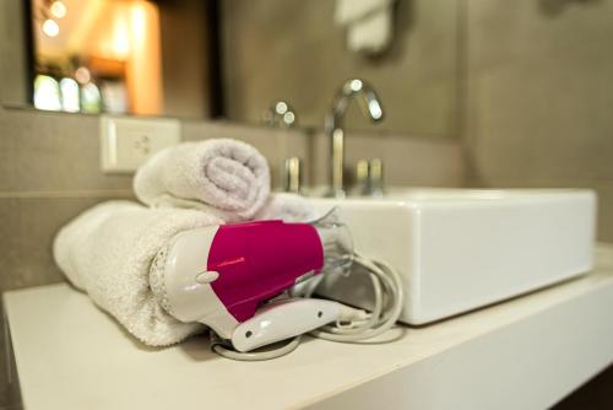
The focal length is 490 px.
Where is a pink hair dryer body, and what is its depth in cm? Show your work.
Pixel: (251, 279)
Edge pixels: (153, 289), (350, 264)
Size in the image = sqrt((350 - 153)^2 + (289 - 264)^2) = 199 px
Actual size ≈ 20.2 cm
Depth = focal length * actual size / size in the image = 490 * 20.2 / 199 = 49.7 cm
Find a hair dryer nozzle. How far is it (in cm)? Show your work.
Pixel: (335, 242)
Edge pixels: (329, 211), (341, 273)
Size in the image = sqrt((341 - 329)^2 + (273 - 211)^2) = 63 px
Actual size ≈ 7.7 cm
Depth = focal length * actual size / size in the image = 490 * 7.7 / 63 = 59.9 cm
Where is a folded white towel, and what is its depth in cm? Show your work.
Pixel: (126, 263)
Edge pixels: (97, 205), (168, 344)
Size in the image = sqrt((168 - 97)^2 + (344 - 205)^2) = 156 px
Actual size ≈ 17.2 cm
Depth = focal length * actual size / size in the image = 490 * 17.2 / 156 = 54.0 cm
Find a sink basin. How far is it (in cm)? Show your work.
Pixel: (467, 243)
Edge pixels: (325, 280), (592, 233)
Size in the image = sqrt((592 - 325)^2 + (280 - 233)^2) = 271 px
Actual size ≈ 35.4 cm
Depth = focal length * actual size / size in the image = 490 * 35.4 / 271 = 64.0 cm
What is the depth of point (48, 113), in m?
0.798
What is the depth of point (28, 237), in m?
0.782
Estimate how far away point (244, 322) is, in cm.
49.7
